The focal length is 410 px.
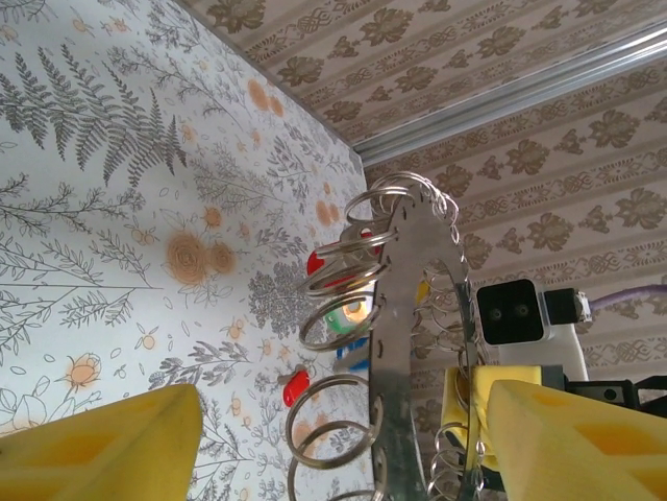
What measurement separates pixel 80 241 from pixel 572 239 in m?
0.703

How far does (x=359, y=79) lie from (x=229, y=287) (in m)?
0.432

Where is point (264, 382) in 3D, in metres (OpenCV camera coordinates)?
(-0.068, 0.123, 0.380)

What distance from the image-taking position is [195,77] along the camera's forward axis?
0.405m

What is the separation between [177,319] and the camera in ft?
1.016

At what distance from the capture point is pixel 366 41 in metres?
0.565

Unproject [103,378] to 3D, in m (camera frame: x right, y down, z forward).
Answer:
(-0.144, 0.078, 0.248)

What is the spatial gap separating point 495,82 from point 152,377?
71.9 cm

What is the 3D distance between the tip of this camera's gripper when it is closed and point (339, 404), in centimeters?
42.7

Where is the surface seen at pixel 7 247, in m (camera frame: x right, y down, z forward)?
(-0.180, -0.002, 0.219)

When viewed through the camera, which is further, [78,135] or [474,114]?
[474,114]

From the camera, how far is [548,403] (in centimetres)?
7.6

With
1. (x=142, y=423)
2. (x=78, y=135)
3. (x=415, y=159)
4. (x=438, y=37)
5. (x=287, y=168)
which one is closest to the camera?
(x=142, y=423)

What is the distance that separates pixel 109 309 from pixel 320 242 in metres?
0.328

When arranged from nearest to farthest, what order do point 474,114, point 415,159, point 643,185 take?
point 643,185
point 474,114
point 415,159

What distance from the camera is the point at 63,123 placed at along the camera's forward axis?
0.874 ft

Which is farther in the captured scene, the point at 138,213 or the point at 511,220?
the point at 511,220

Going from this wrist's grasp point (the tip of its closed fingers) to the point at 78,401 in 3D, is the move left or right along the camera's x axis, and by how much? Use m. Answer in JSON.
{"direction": "left", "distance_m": 0.151}

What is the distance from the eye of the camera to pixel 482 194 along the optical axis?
759 mm

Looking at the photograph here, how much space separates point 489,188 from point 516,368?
62.1 centimetres

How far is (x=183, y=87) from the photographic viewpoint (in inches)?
15.21

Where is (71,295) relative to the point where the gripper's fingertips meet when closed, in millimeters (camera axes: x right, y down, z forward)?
(-162, -7, 149)

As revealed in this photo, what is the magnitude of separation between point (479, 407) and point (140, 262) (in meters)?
0.243

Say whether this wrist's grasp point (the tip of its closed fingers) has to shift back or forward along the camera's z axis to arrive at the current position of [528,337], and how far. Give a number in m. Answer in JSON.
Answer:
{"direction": "forward", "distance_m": 0.166}

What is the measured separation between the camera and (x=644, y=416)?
0.070 metres

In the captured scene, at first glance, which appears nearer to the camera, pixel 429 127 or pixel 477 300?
pixel 477 300

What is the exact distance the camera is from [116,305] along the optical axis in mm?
268
